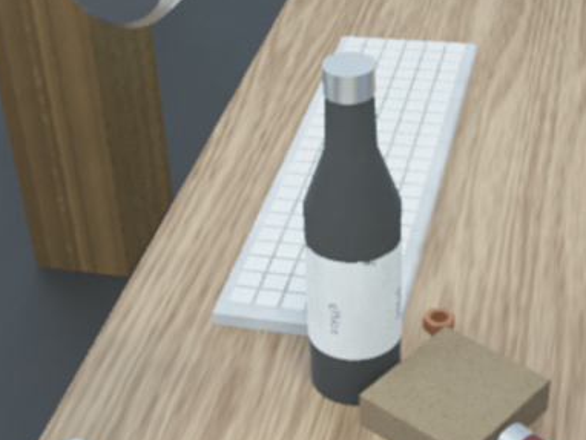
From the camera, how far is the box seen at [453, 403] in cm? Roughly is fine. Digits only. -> 75
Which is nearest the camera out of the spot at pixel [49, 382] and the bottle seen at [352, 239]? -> bottle seen at [352, 239]
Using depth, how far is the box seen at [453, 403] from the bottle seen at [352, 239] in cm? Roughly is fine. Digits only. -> 12
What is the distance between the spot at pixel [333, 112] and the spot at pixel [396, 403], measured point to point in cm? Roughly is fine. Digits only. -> 19
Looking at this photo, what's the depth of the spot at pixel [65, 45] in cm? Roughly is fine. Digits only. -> 183
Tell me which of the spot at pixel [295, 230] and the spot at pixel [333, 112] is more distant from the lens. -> spot at pixel [295, 230]
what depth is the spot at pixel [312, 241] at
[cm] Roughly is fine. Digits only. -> 73
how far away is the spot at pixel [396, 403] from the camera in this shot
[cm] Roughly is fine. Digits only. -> 75
